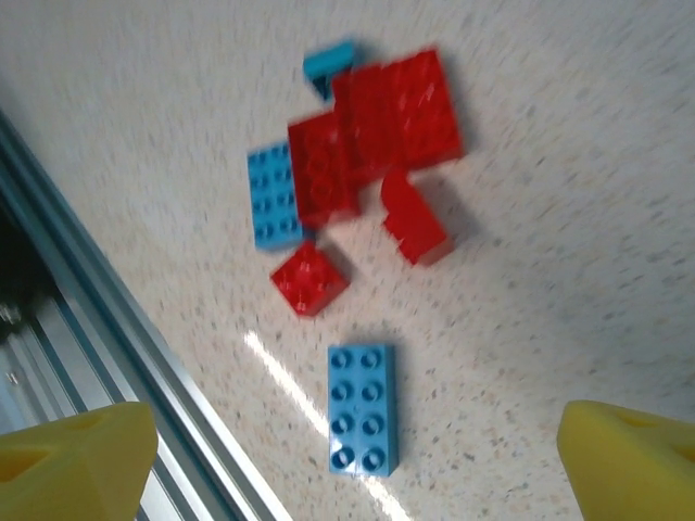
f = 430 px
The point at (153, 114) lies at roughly 0.328 m from the camera.
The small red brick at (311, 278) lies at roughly 0.234 m from the camera.
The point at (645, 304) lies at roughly 0.197 m from the camera.
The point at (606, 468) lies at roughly 0.077 m from the camera.
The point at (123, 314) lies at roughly 0.304 m from the camera.
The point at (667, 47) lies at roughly 0.214 m from the camera.
